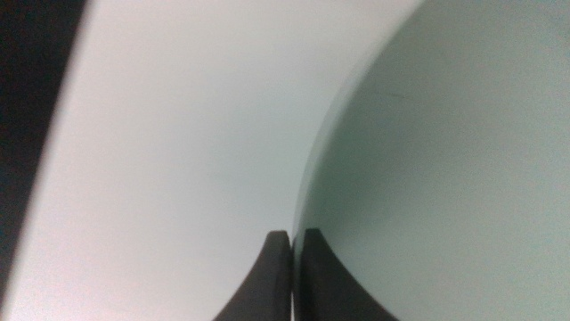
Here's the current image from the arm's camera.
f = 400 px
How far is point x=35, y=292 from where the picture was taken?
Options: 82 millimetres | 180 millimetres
180 millimetres
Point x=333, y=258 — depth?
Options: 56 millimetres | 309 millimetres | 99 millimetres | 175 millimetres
99 millimetres
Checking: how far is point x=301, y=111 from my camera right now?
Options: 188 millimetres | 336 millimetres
188 millimetres
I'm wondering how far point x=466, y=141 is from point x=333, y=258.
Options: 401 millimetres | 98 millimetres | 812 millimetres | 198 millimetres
98 millimetres
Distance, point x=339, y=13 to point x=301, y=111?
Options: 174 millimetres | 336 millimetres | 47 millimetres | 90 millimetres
47 millimetres
